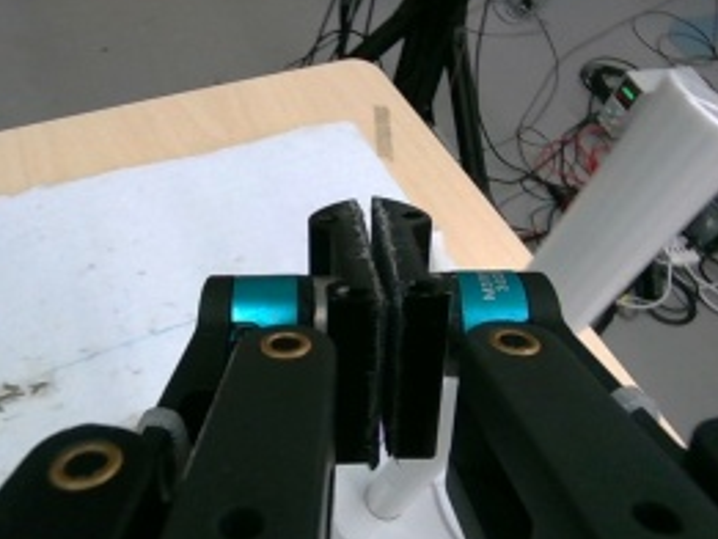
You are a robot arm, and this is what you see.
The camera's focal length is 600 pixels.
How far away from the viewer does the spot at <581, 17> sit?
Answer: about 1.97 m
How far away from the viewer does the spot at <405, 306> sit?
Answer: about 0.09 m
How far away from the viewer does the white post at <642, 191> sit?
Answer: about 0.12 m
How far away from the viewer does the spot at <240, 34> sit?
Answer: about 1.56 m
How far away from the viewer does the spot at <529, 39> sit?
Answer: about 1.84 m
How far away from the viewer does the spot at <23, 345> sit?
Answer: about 0.32 m
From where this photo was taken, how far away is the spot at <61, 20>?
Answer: about 1.47 m
